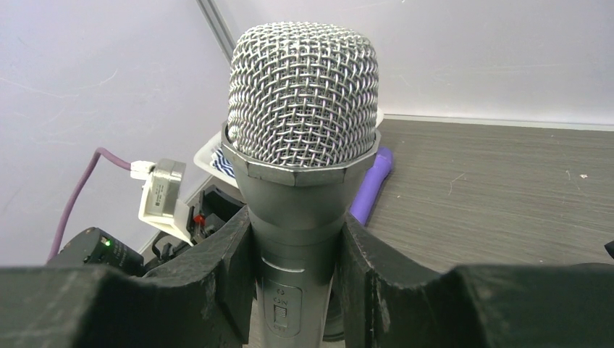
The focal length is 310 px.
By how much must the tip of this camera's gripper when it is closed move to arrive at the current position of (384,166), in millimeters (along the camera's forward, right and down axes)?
(409, 147, -39)

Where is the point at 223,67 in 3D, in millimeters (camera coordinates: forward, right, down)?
(863, -221, -304)

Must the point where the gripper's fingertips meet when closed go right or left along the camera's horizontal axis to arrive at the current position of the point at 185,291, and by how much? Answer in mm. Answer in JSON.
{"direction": "left", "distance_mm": 17}

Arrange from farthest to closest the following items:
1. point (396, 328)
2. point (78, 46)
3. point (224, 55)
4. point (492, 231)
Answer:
point (224, 55) → point (78, 46) → point (492, 231) → point (396, 328)

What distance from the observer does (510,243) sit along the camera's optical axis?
16.55 inches

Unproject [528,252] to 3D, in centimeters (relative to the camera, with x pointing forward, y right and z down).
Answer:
(40.3, 29.4, 9.7)

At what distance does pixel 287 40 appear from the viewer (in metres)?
0.079

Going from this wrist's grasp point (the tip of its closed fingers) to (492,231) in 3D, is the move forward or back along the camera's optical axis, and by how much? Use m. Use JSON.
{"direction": "forward", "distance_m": 0.290}

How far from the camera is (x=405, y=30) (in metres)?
0.584

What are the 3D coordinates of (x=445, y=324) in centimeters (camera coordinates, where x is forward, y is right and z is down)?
(3.8, 1.7, 1.8)

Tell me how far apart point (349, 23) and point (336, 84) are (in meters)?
0.634

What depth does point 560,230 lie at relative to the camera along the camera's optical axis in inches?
16.08

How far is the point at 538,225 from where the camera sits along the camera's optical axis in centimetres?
42.2

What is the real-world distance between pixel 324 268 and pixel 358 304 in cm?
4.1

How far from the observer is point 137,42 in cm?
67.9

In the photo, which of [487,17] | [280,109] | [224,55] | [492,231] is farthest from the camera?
[224,55]

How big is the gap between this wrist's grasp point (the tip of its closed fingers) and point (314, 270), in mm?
39

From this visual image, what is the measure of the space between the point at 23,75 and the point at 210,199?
1.613 feet

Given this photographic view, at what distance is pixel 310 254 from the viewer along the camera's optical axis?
0.108m

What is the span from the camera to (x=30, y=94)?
0.557 m

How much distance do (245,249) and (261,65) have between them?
0.059m

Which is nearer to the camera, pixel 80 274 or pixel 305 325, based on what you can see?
pixel 80 274

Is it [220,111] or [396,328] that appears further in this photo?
[220,111]

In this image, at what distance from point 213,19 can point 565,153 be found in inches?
31.47

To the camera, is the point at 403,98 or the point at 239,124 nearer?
the point at 239,124

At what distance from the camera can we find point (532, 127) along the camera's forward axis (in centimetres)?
54.4

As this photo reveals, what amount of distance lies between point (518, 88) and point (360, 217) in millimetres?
365
